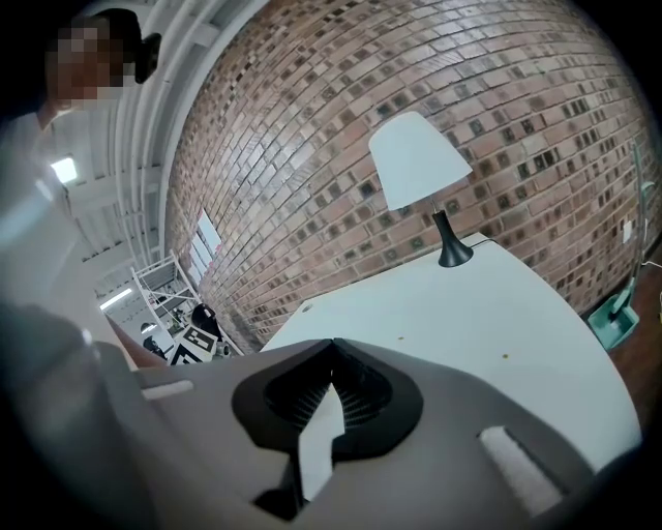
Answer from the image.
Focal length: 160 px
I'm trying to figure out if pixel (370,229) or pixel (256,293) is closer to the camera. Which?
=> pixel (370,229)
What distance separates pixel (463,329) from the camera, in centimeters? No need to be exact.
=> 19
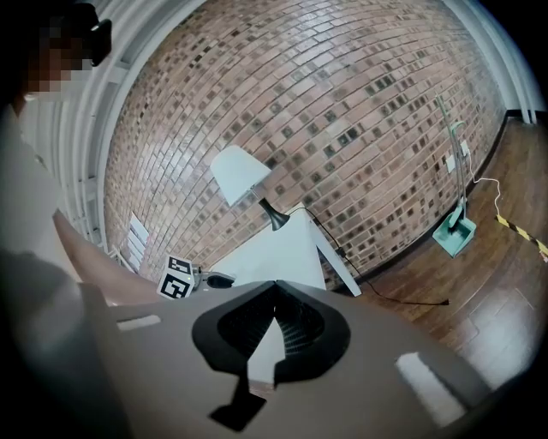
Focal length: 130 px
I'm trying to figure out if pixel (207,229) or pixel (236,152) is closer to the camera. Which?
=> pixel (236,152)
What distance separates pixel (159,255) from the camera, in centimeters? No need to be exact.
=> 100
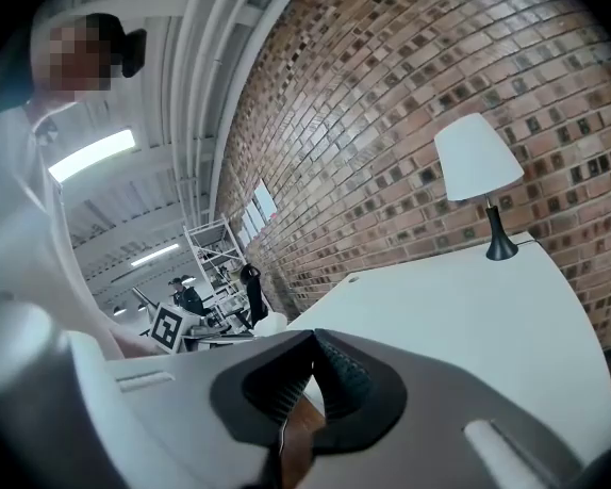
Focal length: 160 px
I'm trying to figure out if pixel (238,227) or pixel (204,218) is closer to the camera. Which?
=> pixel (238,227)
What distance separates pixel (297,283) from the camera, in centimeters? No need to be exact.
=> 142
